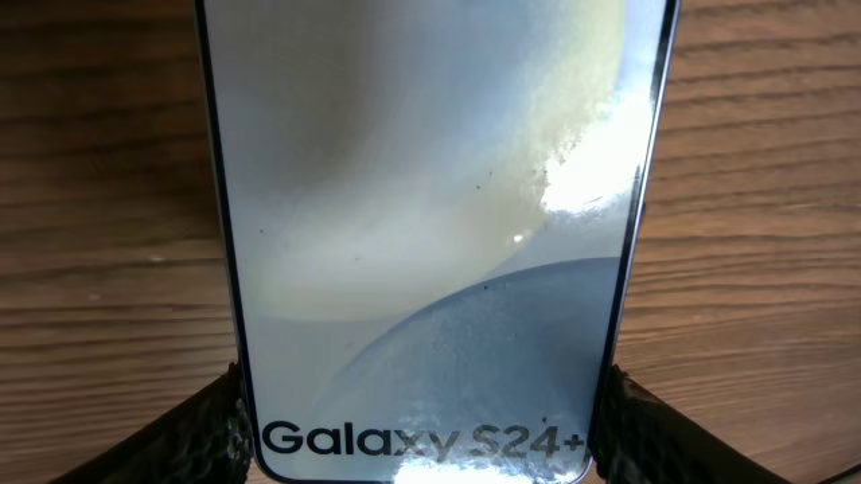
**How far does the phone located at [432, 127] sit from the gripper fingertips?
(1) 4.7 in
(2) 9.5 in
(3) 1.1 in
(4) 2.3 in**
(4) 2.3 in

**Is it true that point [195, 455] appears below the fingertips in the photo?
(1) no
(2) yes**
(2) yes

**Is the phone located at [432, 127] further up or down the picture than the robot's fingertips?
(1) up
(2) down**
(1) up

